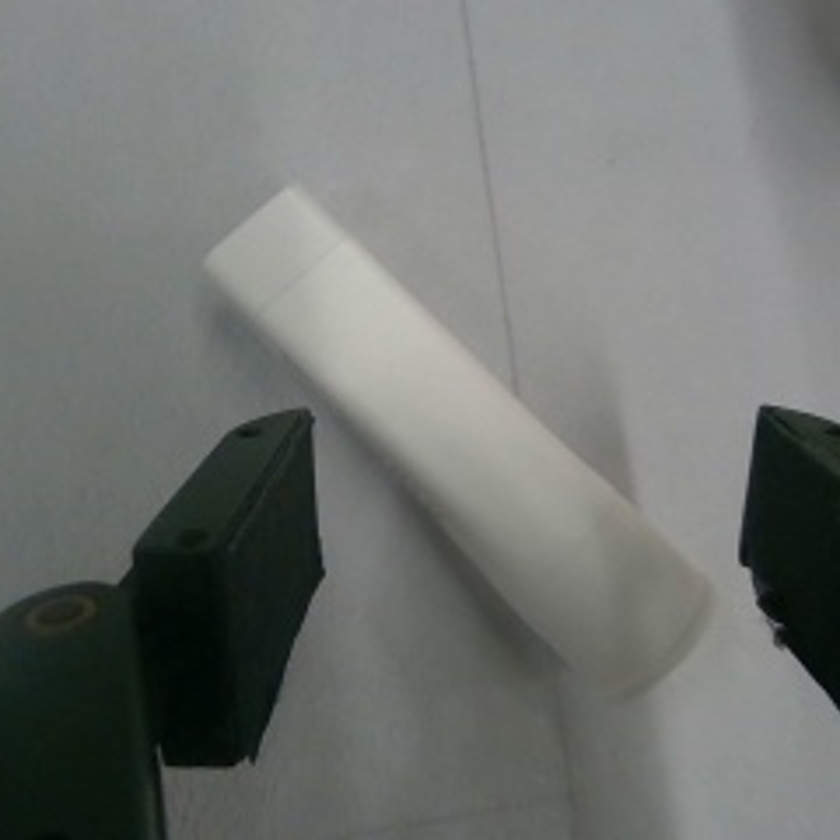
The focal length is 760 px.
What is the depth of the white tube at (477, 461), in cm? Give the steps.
Real span ≈ 8.6 cm
Edges: (243, 227), (676, 660)
Apparent span = √((676 - 243)² + (660 - 227)²) = 612 px
Distance from the camera = focal length × real span / apparent span = 760 × 8.6 / 612 = 10.7 cm
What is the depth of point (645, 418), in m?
0.14
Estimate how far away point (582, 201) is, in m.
0.14
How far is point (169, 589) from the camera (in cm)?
6.6
